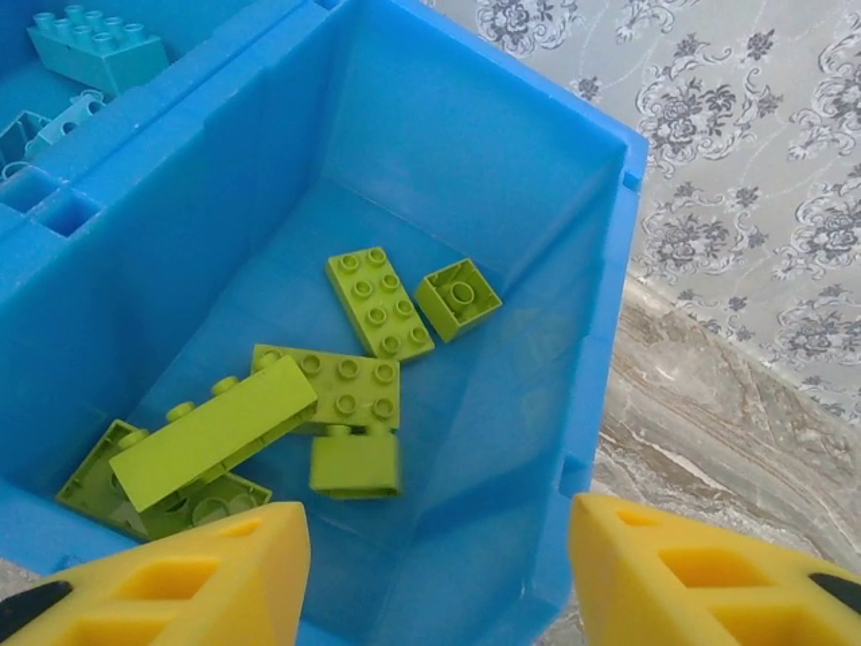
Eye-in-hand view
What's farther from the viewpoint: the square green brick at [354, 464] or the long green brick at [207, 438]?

The square green brick is more distant.

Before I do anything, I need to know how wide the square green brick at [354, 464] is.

0.035 m

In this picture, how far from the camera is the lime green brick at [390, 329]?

Somewhere near 0.258 m.

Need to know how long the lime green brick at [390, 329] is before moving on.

Roughly 0.062 m.

